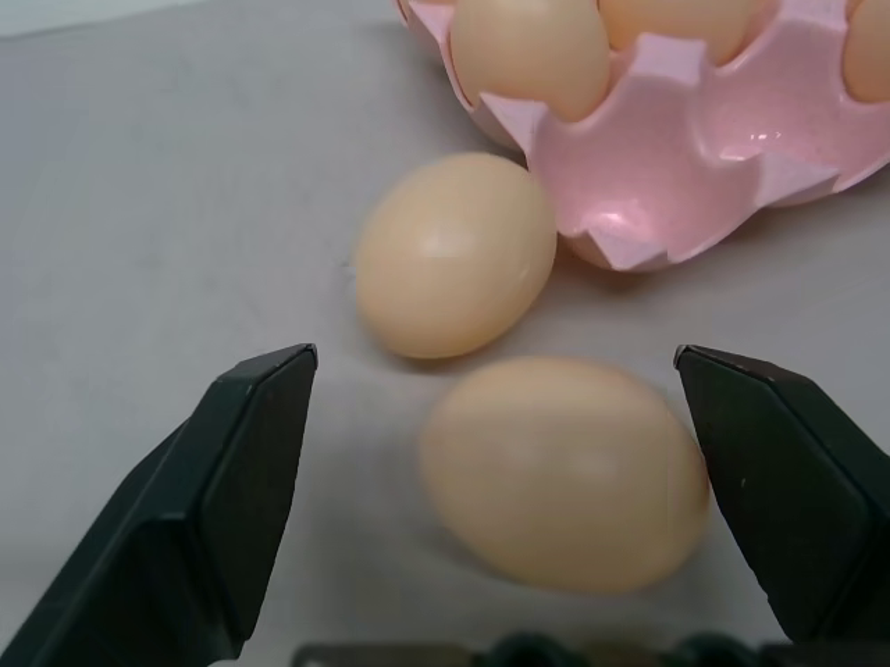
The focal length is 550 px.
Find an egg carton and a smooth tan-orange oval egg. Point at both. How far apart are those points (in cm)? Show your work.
Egg carton: at (693, 145), depth ≈ 12.8 cm
Smooth tan-orange oval egg: at (520, 49), depth ≈ 12.6 cm
Offset across the image ≈ 4.6 cm
Depth offset = 12.8 - 12.6 = 0.2 cm
Total distance = sqrt(offset across the image^2 + depth offset^2) = sqrt(4.6^2 + 0.2^2) = 4.6 cm
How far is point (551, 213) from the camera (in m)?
0.115
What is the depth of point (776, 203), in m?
0.115
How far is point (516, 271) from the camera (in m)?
0.104
